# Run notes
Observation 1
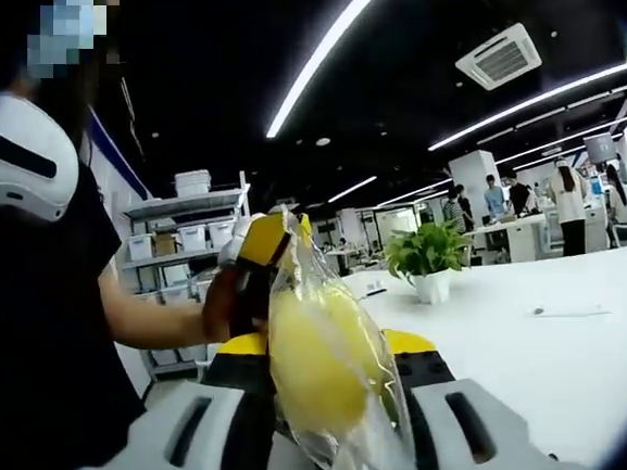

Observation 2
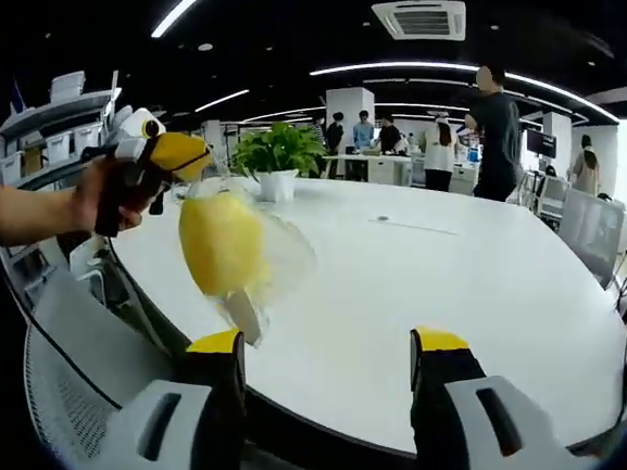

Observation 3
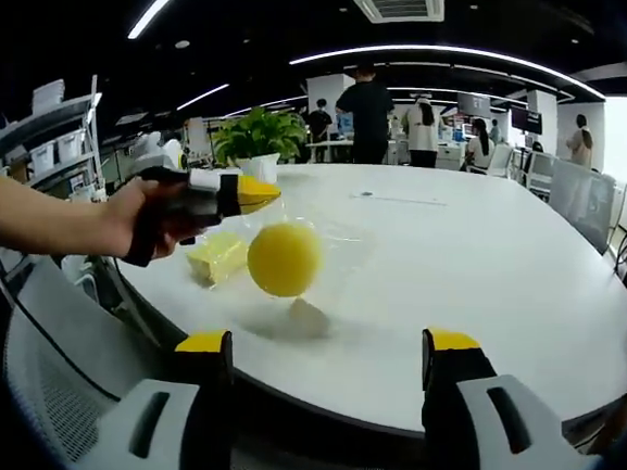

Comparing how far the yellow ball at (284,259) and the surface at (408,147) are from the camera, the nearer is the yellow ball at (284,259).
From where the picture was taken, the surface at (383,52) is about 3.43 meters away.
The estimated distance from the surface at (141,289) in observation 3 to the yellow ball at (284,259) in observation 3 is 0.31 meters.
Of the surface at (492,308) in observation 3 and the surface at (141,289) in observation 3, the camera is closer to the surface at (492,308) in observation 3.
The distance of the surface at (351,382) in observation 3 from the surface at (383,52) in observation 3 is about 5.24 meters.
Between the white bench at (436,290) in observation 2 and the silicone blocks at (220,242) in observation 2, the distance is 0.35 meters.
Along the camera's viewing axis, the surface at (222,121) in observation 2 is 5.21 meters out.
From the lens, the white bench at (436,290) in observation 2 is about 0.34 meters away.
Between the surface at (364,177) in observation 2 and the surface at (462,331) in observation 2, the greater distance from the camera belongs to the surface at (364,177) in observation 2.
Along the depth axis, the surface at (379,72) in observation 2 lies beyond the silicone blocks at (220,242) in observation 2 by 3.75 meters.
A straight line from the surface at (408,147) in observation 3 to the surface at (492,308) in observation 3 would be 2.80 meters long.
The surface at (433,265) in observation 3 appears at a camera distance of 0.32 meters.
